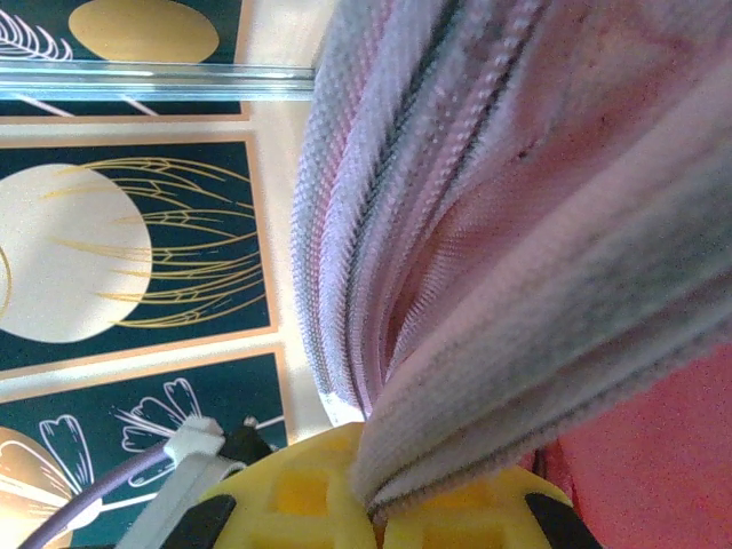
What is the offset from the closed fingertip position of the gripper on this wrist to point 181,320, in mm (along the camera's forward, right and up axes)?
(598, -285, -29)

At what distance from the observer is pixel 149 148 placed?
0.69 m

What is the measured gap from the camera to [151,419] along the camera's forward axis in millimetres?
669

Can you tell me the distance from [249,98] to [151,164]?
189 mm

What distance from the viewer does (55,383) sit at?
63.1 centimetres

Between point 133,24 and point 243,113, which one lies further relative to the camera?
point 243,113

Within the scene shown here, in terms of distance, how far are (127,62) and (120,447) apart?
561 mm

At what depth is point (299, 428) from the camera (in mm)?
744

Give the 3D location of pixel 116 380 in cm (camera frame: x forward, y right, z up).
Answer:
(65.6, -36.5, -14.8)

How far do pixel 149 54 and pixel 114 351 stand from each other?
43.2 centimetres

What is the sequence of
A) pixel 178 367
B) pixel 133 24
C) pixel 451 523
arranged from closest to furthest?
pixel 451 523, pixel 133 24, pixel 178 367

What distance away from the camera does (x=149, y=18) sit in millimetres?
565

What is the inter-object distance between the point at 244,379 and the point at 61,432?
0.846 ft

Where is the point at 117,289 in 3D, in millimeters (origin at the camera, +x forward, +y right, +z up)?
(664, -367, -16)

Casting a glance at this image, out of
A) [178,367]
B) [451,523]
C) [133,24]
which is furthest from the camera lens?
[178,367]

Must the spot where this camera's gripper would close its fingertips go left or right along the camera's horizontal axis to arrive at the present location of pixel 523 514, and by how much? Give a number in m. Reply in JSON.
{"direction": "right", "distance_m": 0.018}

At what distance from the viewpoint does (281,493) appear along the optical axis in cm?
6.9

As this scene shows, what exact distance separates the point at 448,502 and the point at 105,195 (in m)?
0.74

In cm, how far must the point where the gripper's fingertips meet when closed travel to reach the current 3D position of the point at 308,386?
68.1

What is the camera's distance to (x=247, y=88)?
2.382 feet

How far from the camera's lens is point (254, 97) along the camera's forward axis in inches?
28.98

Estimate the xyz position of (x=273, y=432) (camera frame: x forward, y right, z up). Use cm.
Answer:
(73.0, -14.8, -24.9)

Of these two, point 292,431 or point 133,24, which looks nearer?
point 133,24

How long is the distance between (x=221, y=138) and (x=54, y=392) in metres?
0.45

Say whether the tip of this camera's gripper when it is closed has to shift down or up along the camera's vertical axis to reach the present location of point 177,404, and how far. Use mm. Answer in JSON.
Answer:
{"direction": "down", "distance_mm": 156}

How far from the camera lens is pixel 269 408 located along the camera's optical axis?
0.73 m

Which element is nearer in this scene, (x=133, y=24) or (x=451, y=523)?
(x=451, y=523)
